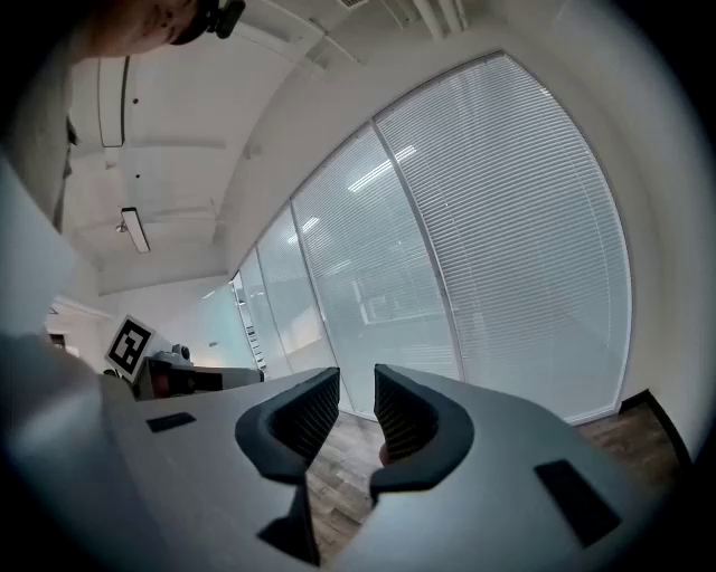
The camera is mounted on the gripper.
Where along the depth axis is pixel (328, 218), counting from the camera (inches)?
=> 53.5 in.
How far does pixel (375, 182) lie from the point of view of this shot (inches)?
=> 41.6 in.
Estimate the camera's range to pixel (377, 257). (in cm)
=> 114.2 cm.
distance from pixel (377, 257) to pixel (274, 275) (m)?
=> 1.524 m.
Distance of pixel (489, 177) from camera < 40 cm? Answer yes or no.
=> No.
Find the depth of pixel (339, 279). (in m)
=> 1.383 m.
